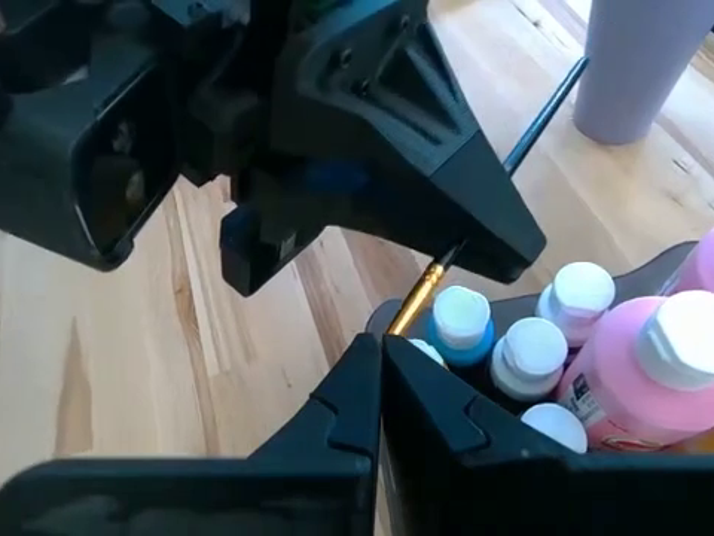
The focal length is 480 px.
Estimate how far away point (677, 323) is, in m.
0.151
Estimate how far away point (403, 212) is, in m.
0.135
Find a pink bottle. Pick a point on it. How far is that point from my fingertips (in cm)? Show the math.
Where the fingertips would meet: at (386, 349), depth ≈ 10.9 cm
Pink bottle: at (655, 381), depth ≈ 16.3 cm
Forward = object depth - fingertip depth = 16.3 - 10.9 = 5.4 cm
Right of the fingertips ≈ 9.7 cm
Down from the fingertips ≈ 2.1 cm
Straight-line distance = √(forward² + right² + down²) = √(5.4² + 9.7² + 2.1²) = 11.3 cm
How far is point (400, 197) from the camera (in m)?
0.131
